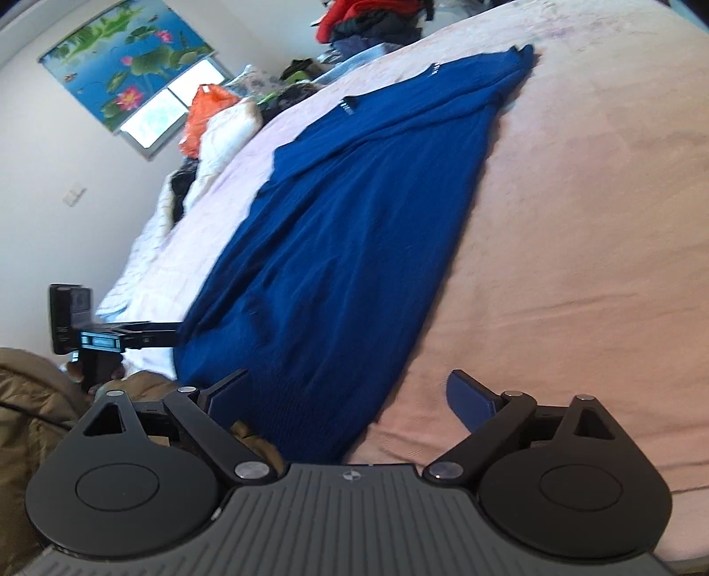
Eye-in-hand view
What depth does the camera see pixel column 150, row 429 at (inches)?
About 2.9in
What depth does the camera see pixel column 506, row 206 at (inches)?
About 7.3in
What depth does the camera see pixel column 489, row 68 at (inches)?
About 11.7in
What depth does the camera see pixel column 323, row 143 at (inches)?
About 17.4in
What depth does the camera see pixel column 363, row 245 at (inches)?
About 9.2in
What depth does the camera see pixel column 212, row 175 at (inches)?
About 41.0in
